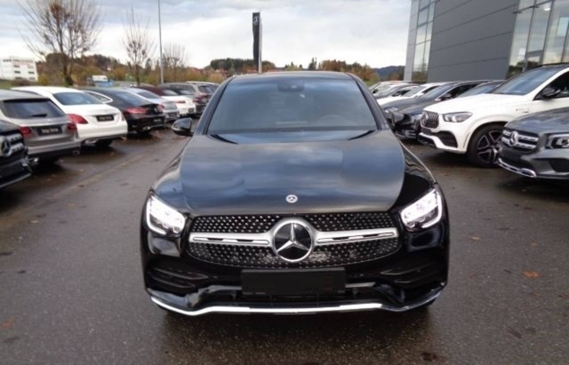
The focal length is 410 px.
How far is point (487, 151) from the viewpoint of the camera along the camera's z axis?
755cm

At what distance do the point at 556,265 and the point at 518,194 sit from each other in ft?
8.53

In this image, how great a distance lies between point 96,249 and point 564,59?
57.8ft

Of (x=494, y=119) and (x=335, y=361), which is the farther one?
(x=494, y=119)

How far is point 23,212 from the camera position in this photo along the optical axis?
209 inches

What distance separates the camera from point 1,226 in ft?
15.6

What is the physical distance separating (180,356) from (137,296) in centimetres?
85

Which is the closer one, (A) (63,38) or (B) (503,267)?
(B) (503,267)

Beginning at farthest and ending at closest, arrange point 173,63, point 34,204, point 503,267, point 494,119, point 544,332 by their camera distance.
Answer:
point 173,63 > point 494,119 > point 34,204 > point 503,267 > point 544,332

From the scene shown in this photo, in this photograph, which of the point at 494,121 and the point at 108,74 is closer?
the point at 494,121

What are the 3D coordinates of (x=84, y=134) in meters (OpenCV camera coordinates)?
(-4.63, -1.11, 9.51)

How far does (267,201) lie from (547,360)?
1.81 m

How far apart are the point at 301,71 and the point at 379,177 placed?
2.33 m

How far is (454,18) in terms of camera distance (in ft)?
91.9

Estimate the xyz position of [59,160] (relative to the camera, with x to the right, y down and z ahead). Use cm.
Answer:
(-503, -50, 919)

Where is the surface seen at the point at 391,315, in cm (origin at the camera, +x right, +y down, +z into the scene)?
(71, 89, 274)

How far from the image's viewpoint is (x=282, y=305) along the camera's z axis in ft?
7.05

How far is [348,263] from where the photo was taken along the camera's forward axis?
215 centimetres

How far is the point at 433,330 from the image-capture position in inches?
103

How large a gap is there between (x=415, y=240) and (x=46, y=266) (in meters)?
3.17

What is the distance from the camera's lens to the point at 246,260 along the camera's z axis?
2158 millimetres

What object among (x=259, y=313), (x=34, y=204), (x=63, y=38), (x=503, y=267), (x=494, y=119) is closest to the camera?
(x=259, y=313)

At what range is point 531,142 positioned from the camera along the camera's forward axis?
5441mm
